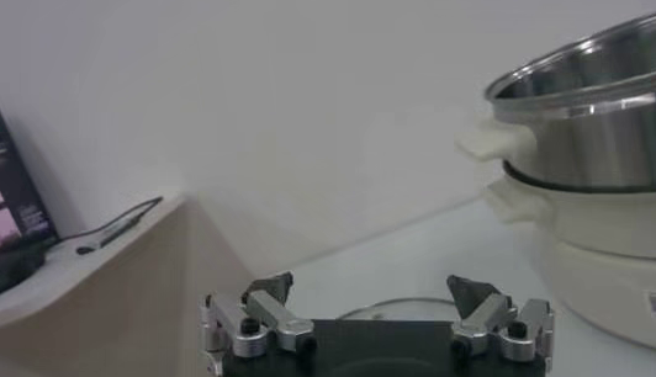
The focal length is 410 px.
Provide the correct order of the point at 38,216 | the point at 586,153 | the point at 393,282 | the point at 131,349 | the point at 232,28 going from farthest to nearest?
the point at 131,349 > the point at 38,216 > the point at 232,28 > the point at 393,282 > the point at 586,153

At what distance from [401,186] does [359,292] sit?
0.211m

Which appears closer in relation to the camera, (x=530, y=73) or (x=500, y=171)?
(x=530, y=73)

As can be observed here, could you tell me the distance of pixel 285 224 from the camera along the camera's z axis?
747mm

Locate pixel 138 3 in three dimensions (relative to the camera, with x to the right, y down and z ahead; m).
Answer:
(-0.307, -0.302, 0.676)

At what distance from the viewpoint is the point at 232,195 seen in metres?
0.744

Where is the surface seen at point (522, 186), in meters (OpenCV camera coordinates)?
(0.173, -0.002, 0.348)

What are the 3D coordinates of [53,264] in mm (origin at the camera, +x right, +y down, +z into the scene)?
(-368, 102, 572)

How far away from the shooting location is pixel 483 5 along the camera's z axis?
0.614m

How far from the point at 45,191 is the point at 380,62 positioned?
2.151 feet

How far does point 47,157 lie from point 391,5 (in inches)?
26.14

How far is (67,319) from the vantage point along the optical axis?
84.6 cm

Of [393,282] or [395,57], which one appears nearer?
[393,282]

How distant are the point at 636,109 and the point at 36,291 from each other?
1.916 ft

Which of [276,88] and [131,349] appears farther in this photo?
[131,349]

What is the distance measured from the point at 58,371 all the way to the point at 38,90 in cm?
57.2

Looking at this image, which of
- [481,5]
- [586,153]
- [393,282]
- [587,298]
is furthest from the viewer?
[481,5]

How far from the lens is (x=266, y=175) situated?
0.727m

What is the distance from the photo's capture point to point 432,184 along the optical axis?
0.695m

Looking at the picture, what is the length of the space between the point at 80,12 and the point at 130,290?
503 mm

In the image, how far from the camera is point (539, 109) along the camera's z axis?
11.34 inches

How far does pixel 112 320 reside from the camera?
32.97 inches

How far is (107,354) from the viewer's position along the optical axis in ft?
2.822
